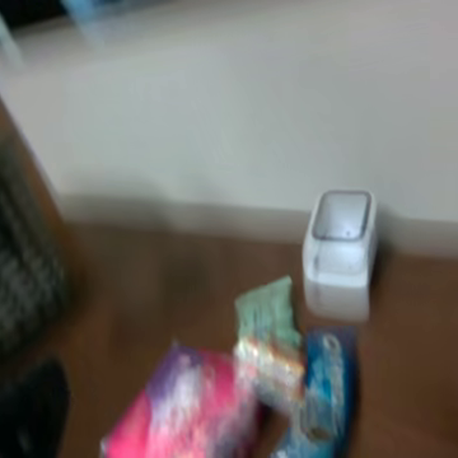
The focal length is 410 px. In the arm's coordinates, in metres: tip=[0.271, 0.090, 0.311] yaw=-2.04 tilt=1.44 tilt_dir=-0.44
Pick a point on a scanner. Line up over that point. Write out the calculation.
Scanner: pixel (342, 248)
Where the gripper would land: below the image
Error right in the image ≈ 0.046 m
Error up in the image ≈ 0.363 m
Image right, in the arm's axes = (cos(yaw), sin(yaw)) = (cos(-2.04), sin(-2.04)) = (-0.452, -0.892)
Image up, in the arm's axes = (-sin(yaw), cos(yaw)) = (0.892, -0.452)
Move = error right × image right + error up × image up = 0.046 × (-0.452, -0.892) + 0.363 × (0.892, -0.452) = (0.303, -0.205) m
Target = tip + move = (0.271, 0.090) + (0.303, -0.205) = (0.574, -0.115) m
Distance to move = √(0.303² + (-0.205)²) = 0.366 m
Lined up before moving (within 0.02 m)? 0.366 ≥ 0.02, so no
